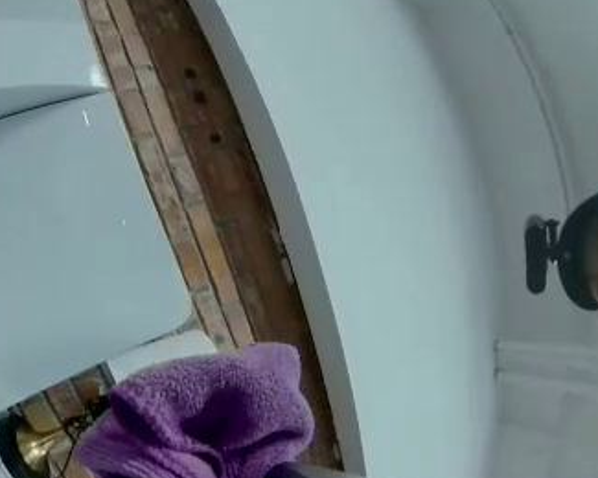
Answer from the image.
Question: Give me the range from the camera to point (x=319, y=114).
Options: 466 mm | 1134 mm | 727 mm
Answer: 727 mm

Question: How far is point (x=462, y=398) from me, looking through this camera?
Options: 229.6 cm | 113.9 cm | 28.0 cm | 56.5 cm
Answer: 113.9 cm

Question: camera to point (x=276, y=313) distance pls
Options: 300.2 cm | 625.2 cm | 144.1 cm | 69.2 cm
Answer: 69.2 cm

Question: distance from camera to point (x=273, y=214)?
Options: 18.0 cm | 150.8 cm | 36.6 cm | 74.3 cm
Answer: 74.3 cm

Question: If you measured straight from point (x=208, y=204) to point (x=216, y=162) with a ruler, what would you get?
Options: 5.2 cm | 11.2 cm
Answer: 11.2 cm

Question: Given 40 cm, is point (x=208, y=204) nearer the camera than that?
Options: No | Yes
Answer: No

